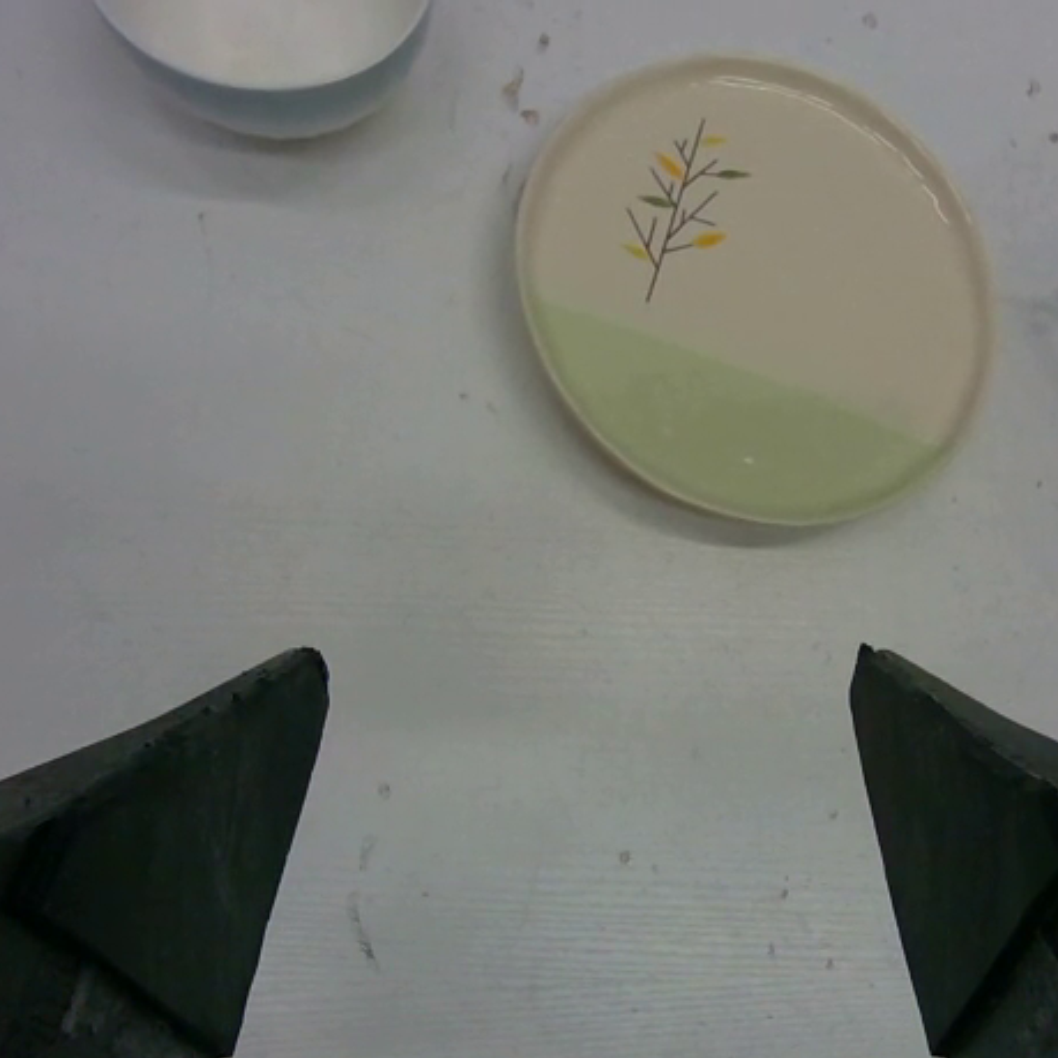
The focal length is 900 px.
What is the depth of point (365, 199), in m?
0.364
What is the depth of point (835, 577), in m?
0.375
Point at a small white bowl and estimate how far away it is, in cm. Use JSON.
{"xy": [300, 56], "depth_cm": 36.9}
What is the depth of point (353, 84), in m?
0.314
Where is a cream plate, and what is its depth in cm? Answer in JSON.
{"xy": [757, 275], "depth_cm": 38.3}
